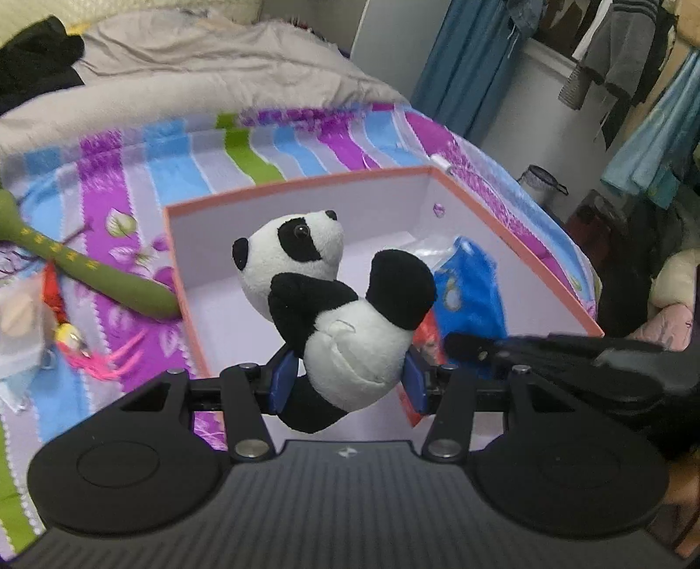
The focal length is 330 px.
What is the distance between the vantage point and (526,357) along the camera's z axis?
126mm

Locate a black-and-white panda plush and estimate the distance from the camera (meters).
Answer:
[331, 307], 0.129 meters

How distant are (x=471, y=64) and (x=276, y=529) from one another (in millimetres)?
2426

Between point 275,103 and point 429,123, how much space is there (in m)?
0.364

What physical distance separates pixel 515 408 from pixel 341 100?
0.776 m

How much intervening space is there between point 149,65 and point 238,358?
822 mm

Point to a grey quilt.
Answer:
[196,75]

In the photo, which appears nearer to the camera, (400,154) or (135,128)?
(135,128)

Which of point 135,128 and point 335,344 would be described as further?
point 135,128

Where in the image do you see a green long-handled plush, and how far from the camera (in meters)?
[87, 272], 0.290 meters

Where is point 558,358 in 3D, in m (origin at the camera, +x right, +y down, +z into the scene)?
(0.092, 0.036, 0.119)

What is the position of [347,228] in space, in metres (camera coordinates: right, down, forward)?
(-0.003, -0.060, 0.415)

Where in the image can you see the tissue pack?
(470, 289)

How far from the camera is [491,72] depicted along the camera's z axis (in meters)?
1.723

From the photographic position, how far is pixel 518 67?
5.459 ft

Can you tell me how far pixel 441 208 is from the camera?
0.424 m

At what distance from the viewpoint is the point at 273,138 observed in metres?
0.567

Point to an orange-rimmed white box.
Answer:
(296, 184)

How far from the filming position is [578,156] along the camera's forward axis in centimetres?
163.5

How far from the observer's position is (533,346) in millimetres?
144

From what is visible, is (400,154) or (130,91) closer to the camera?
(130,91)

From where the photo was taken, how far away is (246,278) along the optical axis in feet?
0.478

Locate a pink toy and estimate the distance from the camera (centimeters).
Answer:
[101, 358], 25.7 centimeters
